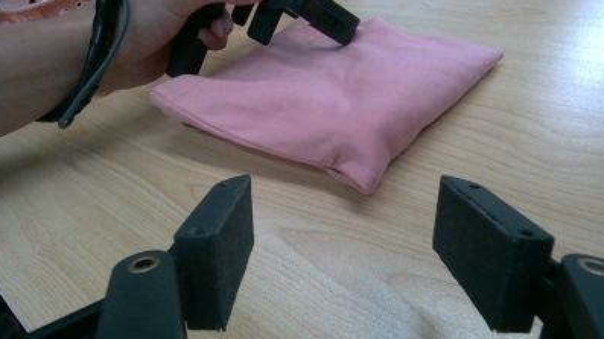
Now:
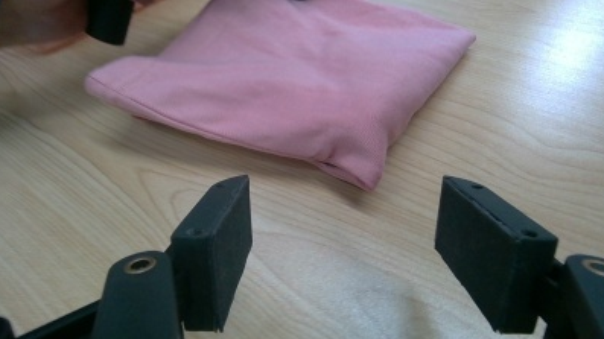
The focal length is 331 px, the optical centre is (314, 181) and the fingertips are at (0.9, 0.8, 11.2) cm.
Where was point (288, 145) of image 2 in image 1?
[299, 151]
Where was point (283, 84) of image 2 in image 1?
[302, 100]
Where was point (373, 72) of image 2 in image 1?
[382, 89]
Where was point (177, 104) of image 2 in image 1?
[215, 113]
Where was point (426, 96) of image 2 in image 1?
[440, 106]
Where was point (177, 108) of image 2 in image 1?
[214, 117]
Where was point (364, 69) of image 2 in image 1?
[375, 87]
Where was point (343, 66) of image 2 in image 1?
[358, 84]
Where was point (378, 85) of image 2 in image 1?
[383, 101]
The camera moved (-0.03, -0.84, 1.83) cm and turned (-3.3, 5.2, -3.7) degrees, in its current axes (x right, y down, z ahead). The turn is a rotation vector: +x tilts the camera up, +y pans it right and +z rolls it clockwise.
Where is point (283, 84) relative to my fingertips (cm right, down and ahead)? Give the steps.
Same point in image 1: (302, 100)
Lens distortion: small
Corrected for the turn = (302, 100) rotated by (3.3, -5.2, 3.7) degrees = (277, 77)
Disparity in y = 77 - 84 = -7 px, too small to triangulate
Depth ~ 16.3 cm
Right of the camera = (x - centre x) * depth / focal length = (283 - 314) * 16.3 / 331 = -1.5 cm
Down from the camera = (y - centre y) * depth / focal length = (84 - 181) * 16.3 / 331 = -4.8 cm
From the fingertips = (right, down, depth) - fingertips = (-1.5, -4.8, 16.3) - (0.9, 0.8, 11.2) = (-2.4, -5.6, 5.1) cm
Would the fingertips close on that exact spot? no
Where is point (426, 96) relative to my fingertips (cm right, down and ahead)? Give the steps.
Same point in image 1: (440, 106)
Lens distortion: small, but the point shifts too little to triangulate reliably
Depth ~ 18.2 cm
Right of the camera = (x - centre x) * depth / focal length = (426 - 314) * 18.2 / 331 = 6.2 cm
Down from the camera = (y - centre y) * depth / focal length = (96 - 181) * 18.2 / 331 = -4.7 cm
From the fingertips = (right, down, depth) - fingertips = (6.2, -4.7, 18.2) - (0.9, 0.8, 11.2) = (5.3, -5.5, 7.0) cm
Would the fingertips close on that exact spot? no
